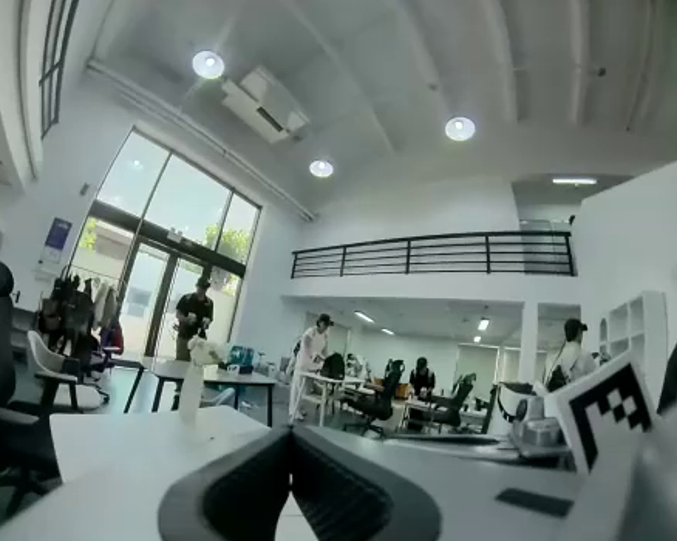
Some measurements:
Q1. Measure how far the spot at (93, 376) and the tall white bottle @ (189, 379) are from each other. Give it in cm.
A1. 224.1cm

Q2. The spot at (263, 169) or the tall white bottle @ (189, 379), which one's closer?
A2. the tall white bottle @ (189, 379)

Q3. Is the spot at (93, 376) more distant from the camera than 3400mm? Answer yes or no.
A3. no

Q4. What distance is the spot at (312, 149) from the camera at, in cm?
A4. 534.4cm

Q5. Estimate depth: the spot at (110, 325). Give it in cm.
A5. 228.8cm

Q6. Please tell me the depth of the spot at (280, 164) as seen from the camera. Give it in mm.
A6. 5654mm

